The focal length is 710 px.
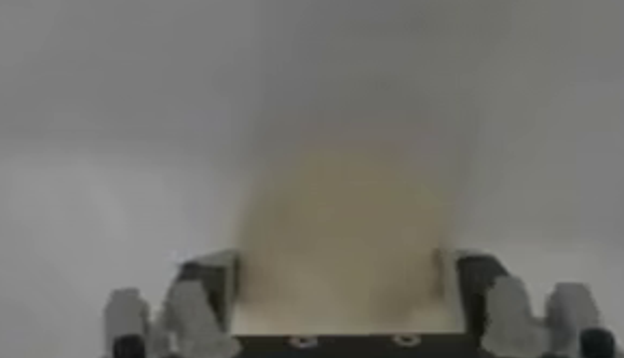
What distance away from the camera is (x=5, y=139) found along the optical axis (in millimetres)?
218

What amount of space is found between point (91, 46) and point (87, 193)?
0.046 m

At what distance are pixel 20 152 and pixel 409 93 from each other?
4.95 inches

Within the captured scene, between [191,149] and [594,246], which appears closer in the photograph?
[191,149]

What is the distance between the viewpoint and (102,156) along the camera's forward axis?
22.4cm

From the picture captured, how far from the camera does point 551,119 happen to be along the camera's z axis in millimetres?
246

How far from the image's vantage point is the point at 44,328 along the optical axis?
226 mm

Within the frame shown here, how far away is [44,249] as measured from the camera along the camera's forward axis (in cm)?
22.4

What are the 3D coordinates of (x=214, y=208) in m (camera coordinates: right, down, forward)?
(-0.032, 0.009, 0.233)

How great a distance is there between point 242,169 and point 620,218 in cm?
13.6

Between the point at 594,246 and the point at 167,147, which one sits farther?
the point at 594,246

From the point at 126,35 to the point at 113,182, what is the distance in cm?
4.7

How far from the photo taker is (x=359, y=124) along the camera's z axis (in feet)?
0.776

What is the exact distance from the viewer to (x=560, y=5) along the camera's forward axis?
240mm

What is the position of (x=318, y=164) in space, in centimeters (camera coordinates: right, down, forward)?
(0.2, -0.5, 23.9)

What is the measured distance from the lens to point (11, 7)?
0.212 metres

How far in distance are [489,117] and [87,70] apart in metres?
0.133

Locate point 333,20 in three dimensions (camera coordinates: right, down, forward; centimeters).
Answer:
(0.7, -5.2, 23.0)

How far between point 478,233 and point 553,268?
0.031m

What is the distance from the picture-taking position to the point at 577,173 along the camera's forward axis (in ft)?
0.824
